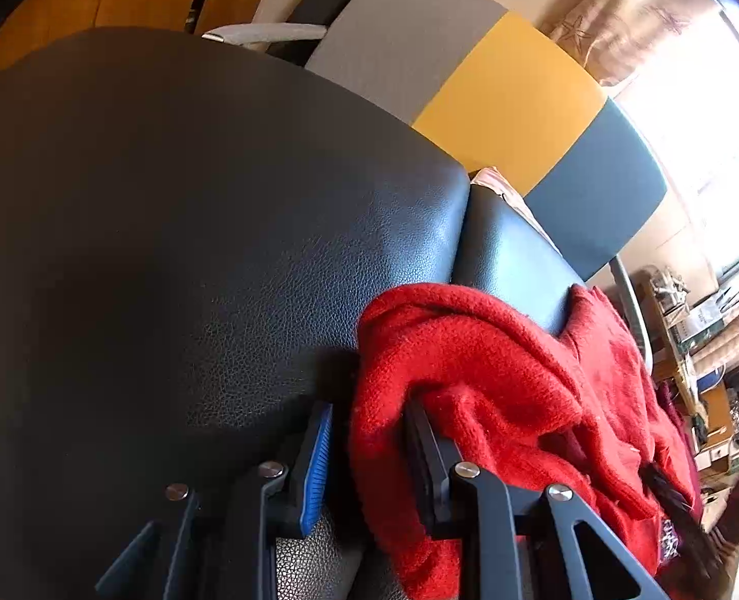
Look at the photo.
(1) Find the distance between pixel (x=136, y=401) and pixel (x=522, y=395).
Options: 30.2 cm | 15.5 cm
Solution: 15.5 cm
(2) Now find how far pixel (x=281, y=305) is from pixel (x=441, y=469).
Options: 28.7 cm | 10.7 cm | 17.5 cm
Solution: 10.7 cm
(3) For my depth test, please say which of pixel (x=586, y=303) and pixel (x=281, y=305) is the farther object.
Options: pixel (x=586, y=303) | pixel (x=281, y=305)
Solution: pixel (x=586, y=303)
